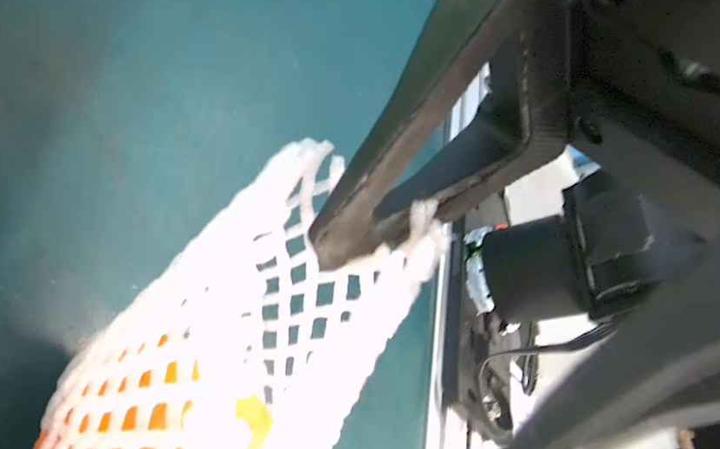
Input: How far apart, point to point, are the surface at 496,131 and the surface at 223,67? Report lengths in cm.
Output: 15.5 centimetres
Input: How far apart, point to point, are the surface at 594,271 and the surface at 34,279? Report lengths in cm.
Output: 30.8 centimetres
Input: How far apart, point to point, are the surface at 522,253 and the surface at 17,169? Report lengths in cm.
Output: 31.1 centimetres
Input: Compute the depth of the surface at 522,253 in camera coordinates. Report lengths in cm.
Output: 39.9 centimetres
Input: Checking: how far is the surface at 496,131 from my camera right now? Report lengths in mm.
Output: 147 millimetres
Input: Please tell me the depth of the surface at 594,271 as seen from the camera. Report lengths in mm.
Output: 372 millimetres
